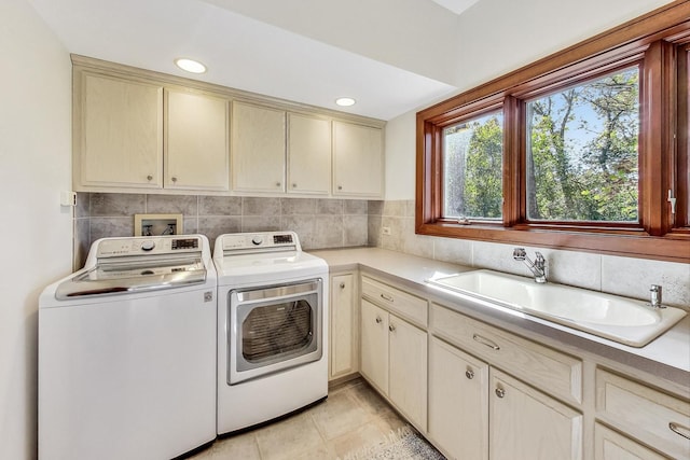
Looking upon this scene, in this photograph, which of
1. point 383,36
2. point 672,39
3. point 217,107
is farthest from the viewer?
point 217,107

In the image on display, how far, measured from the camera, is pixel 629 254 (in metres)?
1.20

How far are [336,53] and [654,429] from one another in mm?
1808

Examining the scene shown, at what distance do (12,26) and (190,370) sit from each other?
157 cm

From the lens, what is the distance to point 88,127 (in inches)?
62.1

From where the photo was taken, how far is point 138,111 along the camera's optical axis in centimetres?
168

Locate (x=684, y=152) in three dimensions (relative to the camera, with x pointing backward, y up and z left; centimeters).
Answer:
(-113, 31, -133)

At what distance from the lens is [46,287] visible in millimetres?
1275

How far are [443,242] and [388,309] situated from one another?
0.69m

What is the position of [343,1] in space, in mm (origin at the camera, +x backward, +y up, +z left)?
(-1444, 1152, 8)

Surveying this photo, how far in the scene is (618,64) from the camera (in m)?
1.28

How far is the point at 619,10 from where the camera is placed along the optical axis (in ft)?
3.98

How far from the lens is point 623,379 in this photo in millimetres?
800

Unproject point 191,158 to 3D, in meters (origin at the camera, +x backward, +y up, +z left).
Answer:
(-1.83, 0.46, 0.98)

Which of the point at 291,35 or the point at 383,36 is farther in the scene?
the point at 383,36

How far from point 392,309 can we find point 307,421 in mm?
866

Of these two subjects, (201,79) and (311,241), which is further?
(311,241)

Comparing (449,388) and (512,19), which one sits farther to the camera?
(512,19)

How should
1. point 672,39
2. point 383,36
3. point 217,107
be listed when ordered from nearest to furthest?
point 672,39
point 383,36
point 217,107

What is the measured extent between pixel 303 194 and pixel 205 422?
5.07 ft

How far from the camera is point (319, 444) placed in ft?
5.19

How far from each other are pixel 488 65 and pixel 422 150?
27.2 inches

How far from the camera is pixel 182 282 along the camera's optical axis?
1.41 meters
